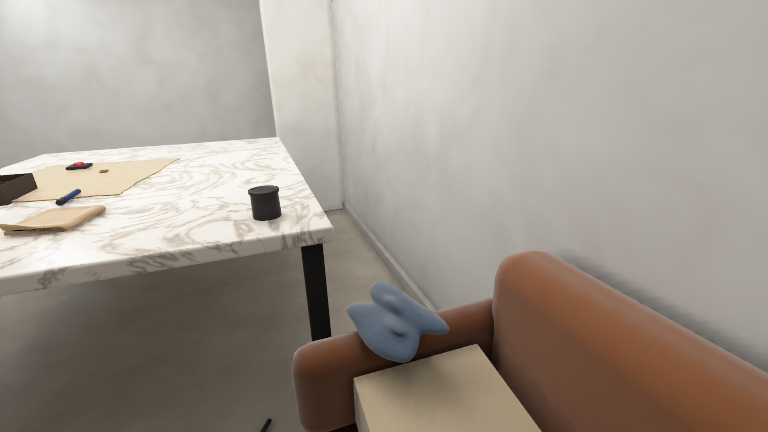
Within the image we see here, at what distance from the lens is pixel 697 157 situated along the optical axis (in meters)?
0.610

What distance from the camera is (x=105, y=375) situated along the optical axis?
4.905 feet

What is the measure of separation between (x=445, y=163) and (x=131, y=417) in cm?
149.8

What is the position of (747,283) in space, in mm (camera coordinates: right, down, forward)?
(575, 107, 569)

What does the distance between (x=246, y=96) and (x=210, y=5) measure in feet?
2.704

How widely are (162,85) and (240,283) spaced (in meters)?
2.373

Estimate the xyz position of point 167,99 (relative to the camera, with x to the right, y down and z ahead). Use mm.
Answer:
(-2063, -1110, 3427)

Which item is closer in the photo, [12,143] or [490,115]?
[490,115]

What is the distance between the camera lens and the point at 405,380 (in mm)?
798

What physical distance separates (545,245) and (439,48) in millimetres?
838

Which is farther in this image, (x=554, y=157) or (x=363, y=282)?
(x=363, y=282)

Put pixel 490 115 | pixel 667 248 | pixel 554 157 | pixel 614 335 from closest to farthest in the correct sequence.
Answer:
pixel 614 335
pixel 667 248
pixel 554 157
pixel 490 115

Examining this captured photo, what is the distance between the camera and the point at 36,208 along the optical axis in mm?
1225

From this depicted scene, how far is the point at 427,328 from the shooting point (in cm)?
76.4

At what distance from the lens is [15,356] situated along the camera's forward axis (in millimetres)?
1617

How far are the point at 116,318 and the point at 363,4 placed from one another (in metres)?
2.181

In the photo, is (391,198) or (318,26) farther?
(318,26)

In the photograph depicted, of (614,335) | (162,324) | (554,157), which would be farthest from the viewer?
(162,324)

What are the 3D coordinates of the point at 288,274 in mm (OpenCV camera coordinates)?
(-597, 365, 2247)

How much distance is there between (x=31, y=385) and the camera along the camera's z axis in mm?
1455

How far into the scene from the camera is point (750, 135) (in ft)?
1.773

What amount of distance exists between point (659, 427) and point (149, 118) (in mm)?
4112

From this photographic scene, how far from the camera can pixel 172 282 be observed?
219.3cm
